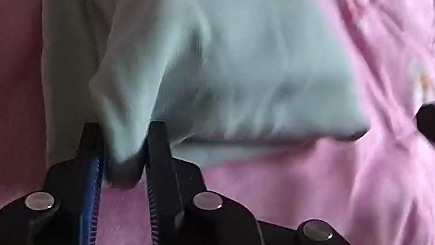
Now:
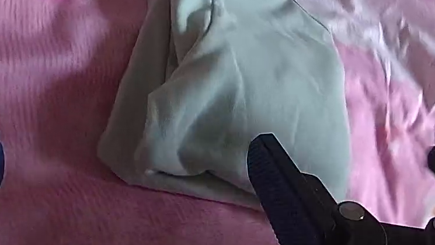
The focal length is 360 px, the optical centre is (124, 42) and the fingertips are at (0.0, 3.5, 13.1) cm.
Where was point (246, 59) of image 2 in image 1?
out of view
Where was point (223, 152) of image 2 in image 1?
[205, 111]
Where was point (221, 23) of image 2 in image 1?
out of view
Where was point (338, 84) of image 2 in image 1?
out of view
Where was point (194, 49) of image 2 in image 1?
out of view
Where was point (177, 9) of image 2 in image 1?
out of view
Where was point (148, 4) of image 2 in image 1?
out of view
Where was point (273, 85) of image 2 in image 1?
[234, 0]
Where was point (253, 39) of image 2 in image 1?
out of view
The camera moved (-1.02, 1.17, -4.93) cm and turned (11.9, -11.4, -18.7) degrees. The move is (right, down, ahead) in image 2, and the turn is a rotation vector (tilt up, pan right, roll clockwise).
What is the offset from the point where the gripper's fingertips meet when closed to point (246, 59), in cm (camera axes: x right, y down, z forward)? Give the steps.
Match in image 1: out of view, so can't triangulate
Depth: about 18.6 cm
Right of the camera: about 6.6 cm
Down from the camera: about 0.9 cm
From the fingertips = (right, down, depth) - fingertips = (6.6, 0.9, 18.6) - (0.0, 3.5, 13.1) = (6.6, -2.6, 5.5) cm
If I closed now, would that point be between the fingertips? no
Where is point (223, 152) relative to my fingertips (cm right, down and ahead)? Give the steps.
Match in image 1: (205, 111)
Lens distortion: large, but it has little effect on this depth
Corrected for the turn = (205, 111) rotated by (-11.9, 11.4, 18.7) degrees = (249, 238)
Disparity in y = 238 - 152 = 86 px
Pixels from centre = 238 - 42 = 196 px
Depth = (focal length * move down - pixels from centre * move ahead) / disparity = (360 * 1.17 - 196 * (-4.93)) / 86 = (421.2 - (-966.28)) / 86 = 1387.48 / 86 = 16.1 cm
Right of the camera: about 4.7 cm
Down from the camera: about 5.3 cm
From the fingertips = (right, down, depth) - fingertips = (4.7, 5.3, 16.1) - (0.0, 3.5, 13.1) = (4.7, 1.8, 3.0) cm
If I closed now, would that point be between the fingertips? no
